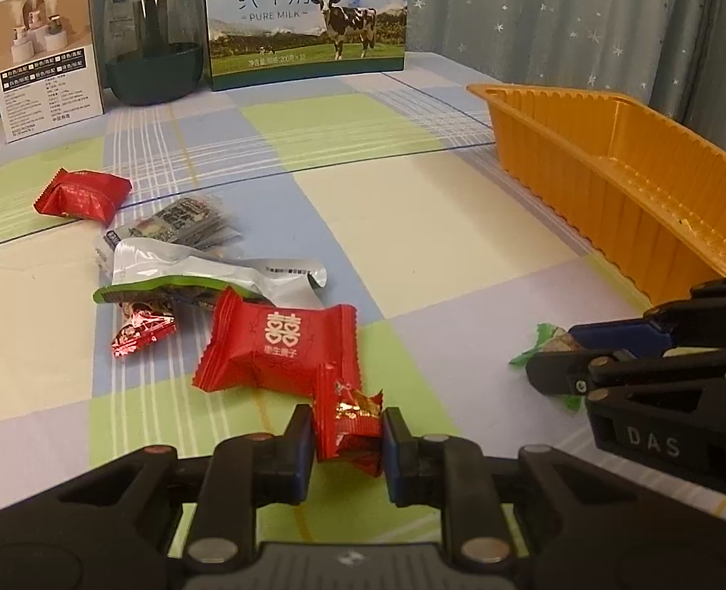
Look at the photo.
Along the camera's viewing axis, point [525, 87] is 370 millimetres out.
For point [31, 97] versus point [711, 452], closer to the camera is point [711, 452].
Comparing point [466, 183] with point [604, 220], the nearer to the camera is point [604, 220].
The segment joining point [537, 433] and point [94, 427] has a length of 191 millimetres.
